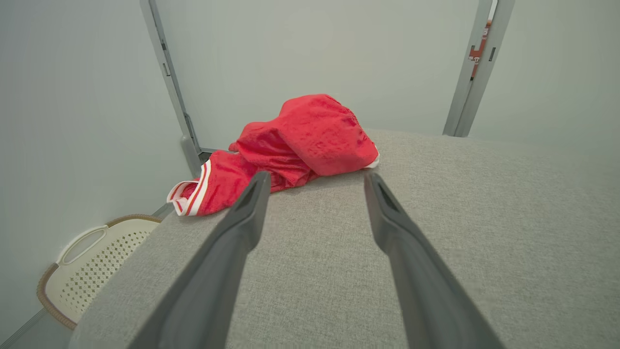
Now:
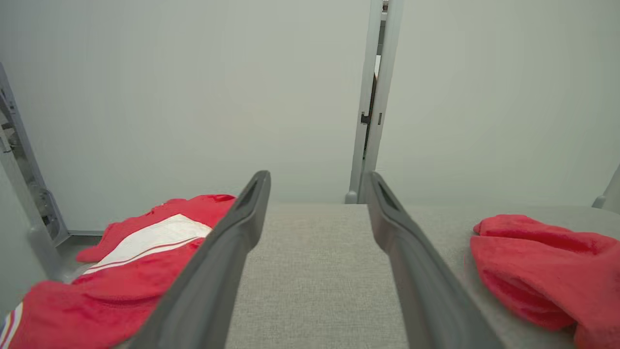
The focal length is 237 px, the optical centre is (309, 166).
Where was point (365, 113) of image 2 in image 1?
[475, 47]
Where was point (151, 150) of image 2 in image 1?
[264, 83]
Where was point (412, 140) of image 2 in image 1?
[529, 79]
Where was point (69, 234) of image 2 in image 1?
[201, 151]
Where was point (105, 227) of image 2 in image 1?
[225, 147]
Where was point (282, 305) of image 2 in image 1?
[389, 185]
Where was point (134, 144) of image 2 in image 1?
[251, 77]
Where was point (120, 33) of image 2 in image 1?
out of view
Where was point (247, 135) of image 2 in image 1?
[346, 70]
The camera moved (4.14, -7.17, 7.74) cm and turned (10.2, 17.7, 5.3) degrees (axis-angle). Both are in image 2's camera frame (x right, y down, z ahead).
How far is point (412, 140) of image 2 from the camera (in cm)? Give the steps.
Match in image 1: (529, 79)
Lens distortion: too large to triangulate
Depth by eye ≈ 72.1 cm
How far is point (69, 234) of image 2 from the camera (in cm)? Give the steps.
Match in image 1: (201, 151)
Lens distortion: too large to triangulate
Depth by eye ≈ 77.3 cm
